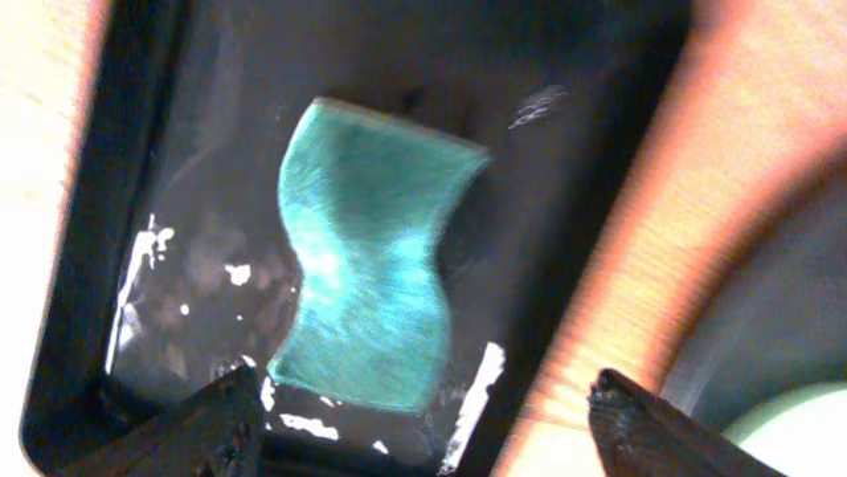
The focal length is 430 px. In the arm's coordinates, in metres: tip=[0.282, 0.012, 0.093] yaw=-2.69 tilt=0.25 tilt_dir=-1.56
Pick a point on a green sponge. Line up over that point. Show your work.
Green sponge: at (377, 172)
Spot straight below the gripper: (403, 279)
Offset right in the image ~ -0.009 m
Offset up in the image ~ 0.042 m
Image right, in the arm's axes = (cos(yaw), sin(yaw)) = (cos(-2.69), sin(-2.69)) = (-0.900, -0.436)
Image up, in the arm's axes = (-sin(yaw), cos(yaw)) = (0.436, -0.900)
Move = offset right * image right + offset up * image up = -0.009 * (-0.900, -0.436) + 0.042 * (0.436, -0.900) = (0.026, -0.034) m
Goal = tip + move = (0.282, 0.012) + (0.026, -0.034) = (0.308, -0.022) m
Length of the move = sqrt(0.026**2 + (-0.034)**2) = 0.043 m
Already lined up (within 0.02 m)? 0.043 >= 0.02, so no
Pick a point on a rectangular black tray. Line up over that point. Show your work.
Rectangular black tray: at (545, 72)
Spot straight below the gripper: (403, 279)
Offset right in the image ~ 0.061 m
Offset up in the image ~ 0.082 m
Image right, in the arm's axes = (cos(yaw), sin(yaw)) = (cos(-2.69), sin(-2.69)) = (-0.900, -0.436)
Image up, in the arm's axes = (-sin(yaw), cos(yaw)) = (0.436, -0.900)
Move = offset right * image right + offset up * image up = 0.061 * (-0.900, -0.436) + 0.082 * (0.436, -0.900) = (-0.019, -0.100) m
Goal = tip + move = (0.282, 0.012) + (-0.019, -0.100) = (0.263, -0.088) m
Length of the move = sqrt((-0.019)**2 + (-0.100)**2) = 0.102 m
Already lined up (within 0.02 m)? 0.102 >= 0.02, so no
